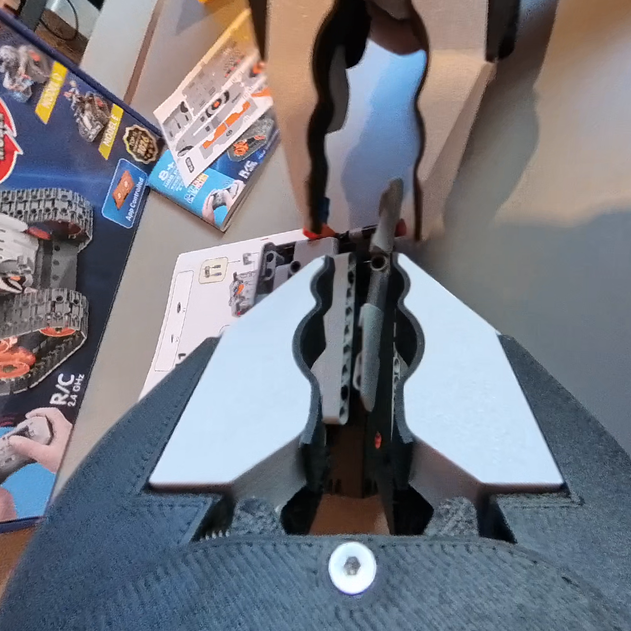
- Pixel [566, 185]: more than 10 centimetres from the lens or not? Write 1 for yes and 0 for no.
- 1
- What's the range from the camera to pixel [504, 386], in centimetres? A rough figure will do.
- 8 centimetres from the camera.
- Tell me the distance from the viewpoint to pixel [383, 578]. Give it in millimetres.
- 50 millimetres or so.
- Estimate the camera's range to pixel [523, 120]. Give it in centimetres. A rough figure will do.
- About 17 centimetres.
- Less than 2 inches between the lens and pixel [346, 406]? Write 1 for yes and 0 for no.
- 0
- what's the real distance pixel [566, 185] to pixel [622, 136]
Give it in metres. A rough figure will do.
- Looks like 0.03 metres.
